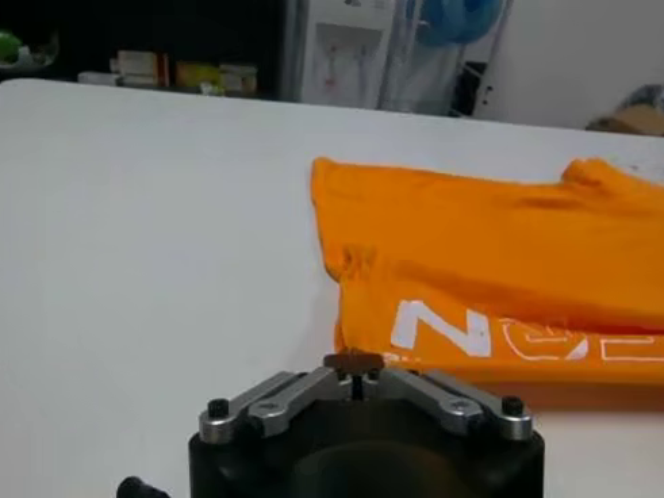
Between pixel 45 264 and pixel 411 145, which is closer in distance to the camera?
pixel 45 264

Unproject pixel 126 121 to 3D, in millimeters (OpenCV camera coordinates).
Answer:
(-241, -149, 520)

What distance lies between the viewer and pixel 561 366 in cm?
26.9

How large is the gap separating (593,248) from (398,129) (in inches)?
12.09

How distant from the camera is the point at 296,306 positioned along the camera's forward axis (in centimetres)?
29.8

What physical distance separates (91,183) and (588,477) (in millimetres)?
420

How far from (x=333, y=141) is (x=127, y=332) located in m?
0.365

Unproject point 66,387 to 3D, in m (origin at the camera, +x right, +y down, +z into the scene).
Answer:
(-0.136, 0.071, 0.224)

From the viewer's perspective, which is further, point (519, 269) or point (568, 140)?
point (568, 140)

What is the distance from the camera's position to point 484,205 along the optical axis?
1.480 feet

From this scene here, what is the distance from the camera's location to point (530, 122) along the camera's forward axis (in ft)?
7.189

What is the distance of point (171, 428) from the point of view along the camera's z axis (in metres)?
0.214

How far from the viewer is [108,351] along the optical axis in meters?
0.246

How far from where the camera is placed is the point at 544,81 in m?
2.088

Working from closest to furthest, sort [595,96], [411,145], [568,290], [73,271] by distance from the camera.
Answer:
[73,271]
[568,290]
[411,145]
[595,96]

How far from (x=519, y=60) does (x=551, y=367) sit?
209.5 cm

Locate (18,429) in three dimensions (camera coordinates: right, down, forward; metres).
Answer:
(-0.146, 0.084, 0.202)

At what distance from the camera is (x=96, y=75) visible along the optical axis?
161.8 centimetres

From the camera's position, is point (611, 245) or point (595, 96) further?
point (595, 96)

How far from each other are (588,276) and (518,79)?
1.979m

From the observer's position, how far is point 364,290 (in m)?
0.312

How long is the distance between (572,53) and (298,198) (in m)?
2.131

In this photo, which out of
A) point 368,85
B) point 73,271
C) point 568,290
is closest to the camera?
point 73,271
